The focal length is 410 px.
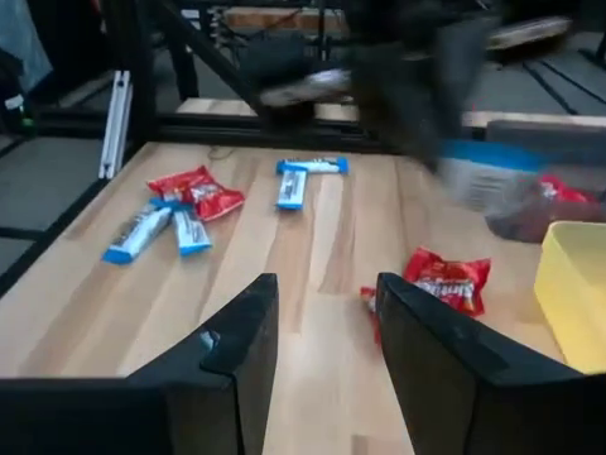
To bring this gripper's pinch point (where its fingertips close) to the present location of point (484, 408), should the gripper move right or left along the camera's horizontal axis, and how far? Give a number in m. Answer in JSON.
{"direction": "right", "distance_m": 0.017}

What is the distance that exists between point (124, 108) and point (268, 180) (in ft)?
0.744

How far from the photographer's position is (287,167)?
546 mm

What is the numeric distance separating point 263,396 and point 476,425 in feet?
0.128

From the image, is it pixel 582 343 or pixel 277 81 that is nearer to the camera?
pixel 277 81

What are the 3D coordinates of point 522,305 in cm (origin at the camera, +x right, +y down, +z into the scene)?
(19.5, 6.9, 36.6)

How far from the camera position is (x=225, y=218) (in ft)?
1.539

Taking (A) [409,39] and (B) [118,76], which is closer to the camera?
(A) [409,39]

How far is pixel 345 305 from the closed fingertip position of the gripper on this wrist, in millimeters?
262

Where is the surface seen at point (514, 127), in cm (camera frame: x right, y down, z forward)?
(27.0, -12.8, 52.3)

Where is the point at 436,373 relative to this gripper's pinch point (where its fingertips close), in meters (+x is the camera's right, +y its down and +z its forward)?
(0.014, 0.008, -0.036)

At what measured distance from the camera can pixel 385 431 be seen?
0.903ft

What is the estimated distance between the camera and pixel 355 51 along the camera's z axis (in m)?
0.209

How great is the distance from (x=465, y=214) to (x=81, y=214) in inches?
17.54

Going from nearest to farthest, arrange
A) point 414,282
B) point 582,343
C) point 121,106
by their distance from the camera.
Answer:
point 582,343 < point 414,282 < point 121,106

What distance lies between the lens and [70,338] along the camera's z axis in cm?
33.2

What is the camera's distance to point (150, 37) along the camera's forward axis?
0.561 metres

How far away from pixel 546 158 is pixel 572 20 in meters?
0.356

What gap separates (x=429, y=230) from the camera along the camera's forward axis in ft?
1.485

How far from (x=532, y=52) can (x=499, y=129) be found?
0.315 m

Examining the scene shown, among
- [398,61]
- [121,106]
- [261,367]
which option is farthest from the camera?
[121,106]

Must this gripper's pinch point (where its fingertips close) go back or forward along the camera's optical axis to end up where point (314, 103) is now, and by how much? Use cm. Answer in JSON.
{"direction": "forward", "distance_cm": 13.8}

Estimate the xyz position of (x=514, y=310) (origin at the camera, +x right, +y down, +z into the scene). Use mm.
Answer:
(186, 73, 361)

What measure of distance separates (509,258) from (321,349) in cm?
22.4

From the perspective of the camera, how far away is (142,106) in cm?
59.3

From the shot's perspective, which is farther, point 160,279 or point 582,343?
point 160,279

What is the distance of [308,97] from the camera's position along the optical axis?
0.751 feet
